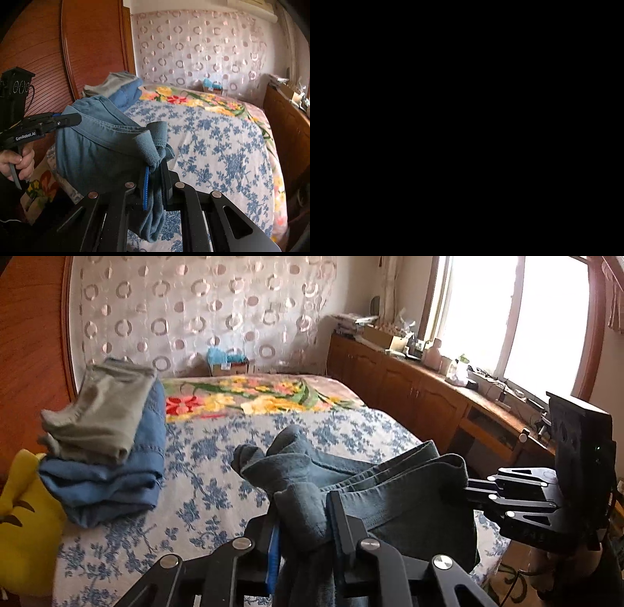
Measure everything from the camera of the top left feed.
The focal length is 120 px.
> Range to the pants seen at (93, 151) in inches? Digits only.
5.7
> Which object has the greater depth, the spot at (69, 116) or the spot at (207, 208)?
spot at (69, 116)
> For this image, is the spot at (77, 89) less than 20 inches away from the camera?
No
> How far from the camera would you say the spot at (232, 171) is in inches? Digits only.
8.8
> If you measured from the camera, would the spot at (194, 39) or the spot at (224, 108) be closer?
spot at (224, 108)
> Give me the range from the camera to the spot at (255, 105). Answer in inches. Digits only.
57.4
